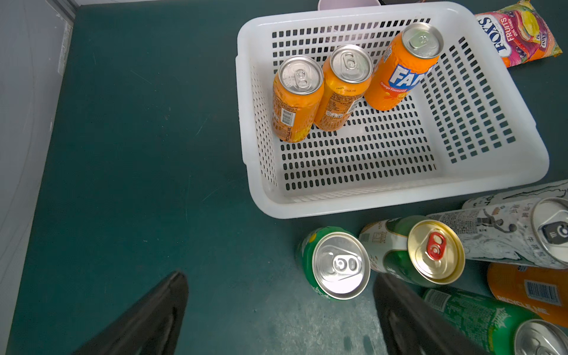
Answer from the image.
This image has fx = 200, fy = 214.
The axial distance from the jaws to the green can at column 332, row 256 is 71 mm.
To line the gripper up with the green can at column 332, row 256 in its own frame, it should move 48 mm right and 64 mm down.
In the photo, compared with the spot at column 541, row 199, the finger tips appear lower.
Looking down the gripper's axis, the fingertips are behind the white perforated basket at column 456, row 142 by 232 mm.
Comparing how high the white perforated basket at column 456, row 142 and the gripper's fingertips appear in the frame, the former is higher.
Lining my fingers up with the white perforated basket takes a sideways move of 274 mm right.
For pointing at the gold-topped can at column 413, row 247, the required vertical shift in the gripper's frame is down.
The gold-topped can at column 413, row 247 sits 160 mm from the gripper's fingertips.
